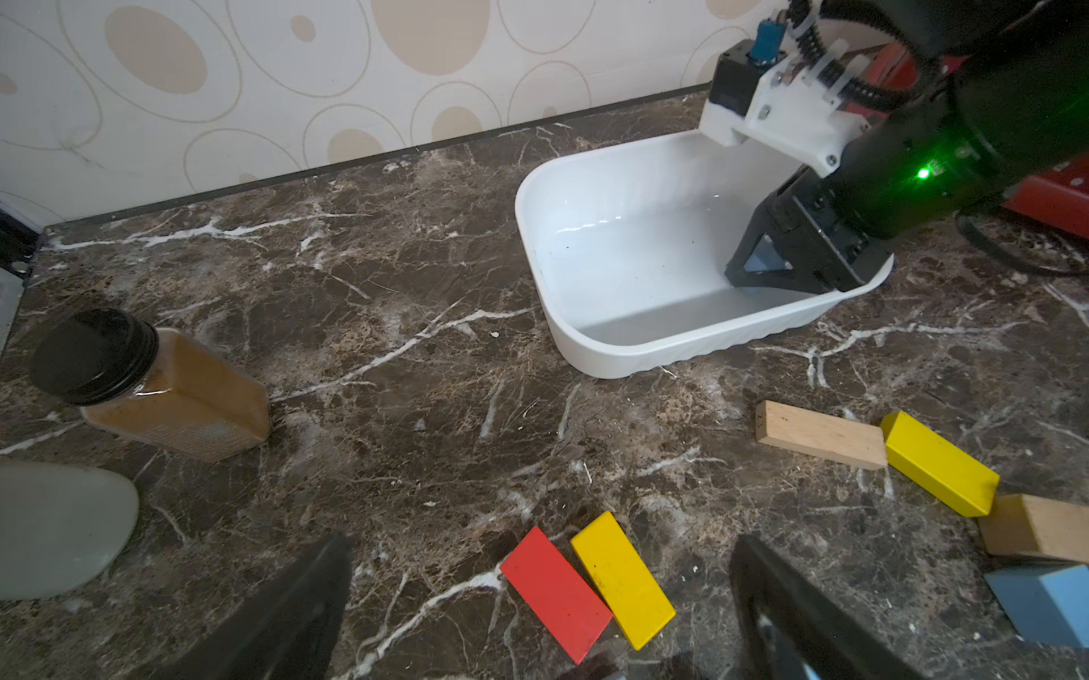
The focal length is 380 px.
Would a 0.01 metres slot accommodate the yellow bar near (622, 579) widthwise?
No
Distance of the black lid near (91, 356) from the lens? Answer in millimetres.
172 millimetres
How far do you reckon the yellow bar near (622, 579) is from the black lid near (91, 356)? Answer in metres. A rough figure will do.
0.28 metres
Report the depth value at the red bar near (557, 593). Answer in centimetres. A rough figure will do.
21 centimetres
